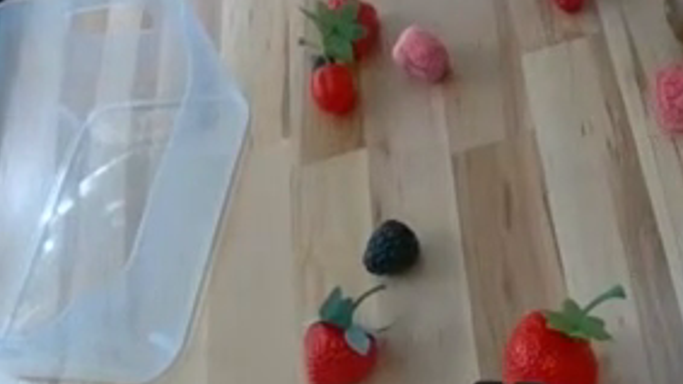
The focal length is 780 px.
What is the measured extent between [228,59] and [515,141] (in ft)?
0.633

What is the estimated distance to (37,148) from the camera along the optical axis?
0.510m

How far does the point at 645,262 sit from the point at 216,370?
202 millimetres

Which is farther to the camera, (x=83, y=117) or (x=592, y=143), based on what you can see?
(x=83, y=117)

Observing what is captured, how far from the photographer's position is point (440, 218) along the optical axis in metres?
0.365

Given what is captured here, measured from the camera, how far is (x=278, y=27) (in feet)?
1.574

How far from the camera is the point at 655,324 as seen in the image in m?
0.296

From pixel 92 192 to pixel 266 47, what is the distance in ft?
0.423

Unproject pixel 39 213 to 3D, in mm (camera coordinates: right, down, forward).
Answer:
(-171, 14, 479)

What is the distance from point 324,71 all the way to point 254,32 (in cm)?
8.3

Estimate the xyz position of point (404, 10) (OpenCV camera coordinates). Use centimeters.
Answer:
(3.6, -9.9, 44.6)

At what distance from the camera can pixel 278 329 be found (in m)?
0.370

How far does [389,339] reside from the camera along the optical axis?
0.342 metres

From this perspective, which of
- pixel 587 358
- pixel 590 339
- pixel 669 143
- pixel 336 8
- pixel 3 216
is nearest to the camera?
pixel 587 358

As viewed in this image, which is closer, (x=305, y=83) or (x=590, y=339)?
(x=590, y=339)

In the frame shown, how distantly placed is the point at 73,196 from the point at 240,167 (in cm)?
10.8

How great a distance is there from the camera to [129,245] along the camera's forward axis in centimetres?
43.7

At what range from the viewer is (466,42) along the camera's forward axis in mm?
416

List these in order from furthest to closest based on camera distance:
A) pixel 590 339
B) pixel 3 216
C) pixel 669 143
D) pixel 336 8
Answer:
1. pixel 3 216
2. pixel 336 8
3. pixel 669 143
4. pixel 590 339

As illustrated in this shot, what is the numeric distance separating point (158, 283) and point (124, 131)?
4.45 inches

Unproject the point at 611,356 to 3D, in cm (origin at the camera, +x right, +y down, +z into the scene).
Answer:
(10.8, 6.5, 29.7)

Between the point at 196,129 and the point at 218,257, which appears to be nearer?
the point at 218,257

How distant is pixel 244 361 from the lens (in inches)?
14.48
